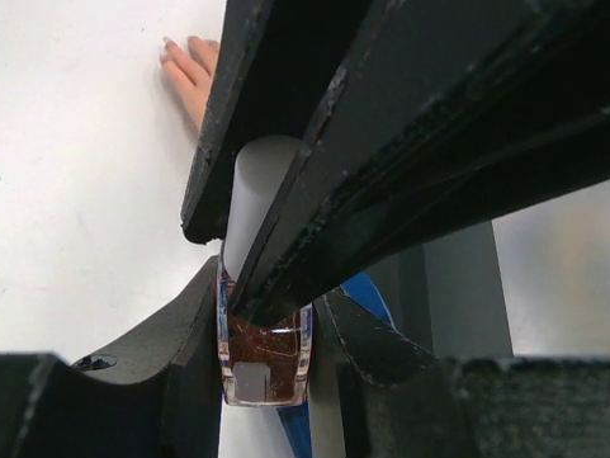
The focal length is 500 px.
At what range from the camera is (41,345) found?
33.6cm

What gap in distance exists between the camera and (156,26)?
49.7 cm

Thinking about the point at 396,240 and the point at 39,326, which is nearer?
the point at 396,240

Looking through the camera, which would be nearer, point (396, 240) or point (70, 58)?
point (396, 240)

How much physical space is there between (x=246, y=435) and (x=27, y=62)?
0.38m

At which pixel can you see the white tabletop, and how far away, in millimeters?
(3, 152), 395 millimeters

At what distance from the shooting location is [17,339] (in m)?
0.33

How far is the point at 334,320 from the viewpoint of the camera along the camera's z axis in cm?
9.8

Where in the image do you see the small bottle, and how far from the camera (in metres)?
[265, 345], 0.112 metres

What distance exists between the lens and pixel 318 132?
0.07 m

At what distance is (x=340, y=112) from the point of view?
0.208 ft

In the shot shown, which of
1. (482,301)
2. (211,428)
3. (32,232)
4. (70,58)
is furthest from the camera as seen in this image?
(70,58)

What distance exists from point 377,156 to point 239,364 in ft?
0.23

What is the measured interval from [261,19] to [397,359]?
55 mm

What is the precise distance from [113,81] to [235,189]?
422 millimetres

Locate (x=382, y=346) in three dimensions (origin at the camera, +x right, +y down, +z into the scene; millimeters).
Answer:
(13, 20, 86)

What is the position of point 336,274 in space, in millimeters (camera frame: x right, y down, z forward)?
(6, 8, 90)

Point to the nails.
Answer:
(169, 41)

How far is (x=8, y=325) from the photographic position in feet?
1.10

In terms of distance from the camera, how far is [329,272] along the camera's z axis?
0.09 meters
